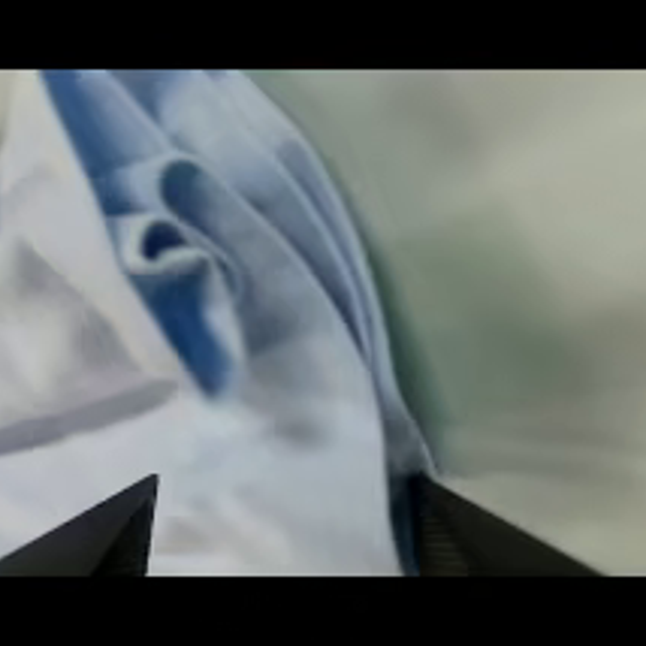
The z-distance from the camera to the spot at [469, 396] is 0.144 metres.
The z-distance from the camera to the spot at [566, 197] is 0.118 metres.
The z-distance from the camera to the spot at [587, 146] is 0.114 metres.
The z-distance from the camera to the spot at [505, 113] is 0.119 metres.
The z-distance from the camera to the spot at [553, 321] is 0.125 metres.
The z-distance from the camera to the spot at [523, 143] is 0.119 metres.
